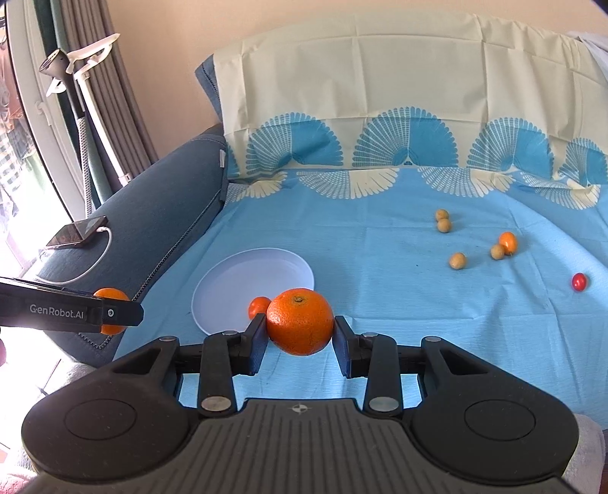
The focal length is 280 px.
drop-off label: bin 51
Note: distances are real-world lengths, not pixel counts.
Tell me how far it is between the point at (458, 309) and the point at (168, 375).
I'd say 379 mm.
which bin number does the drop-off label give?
the label says bin 51.
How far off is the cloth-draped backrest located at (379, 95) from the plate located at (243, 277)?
It comes to 519 mm.
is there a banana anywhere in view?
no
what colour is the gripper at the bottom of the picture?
black
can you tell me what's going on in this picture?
a black gripper holds an orange fruit over a sofa covered with a blue and cream cloth, with a pale plate and some small round fruits lying on it.
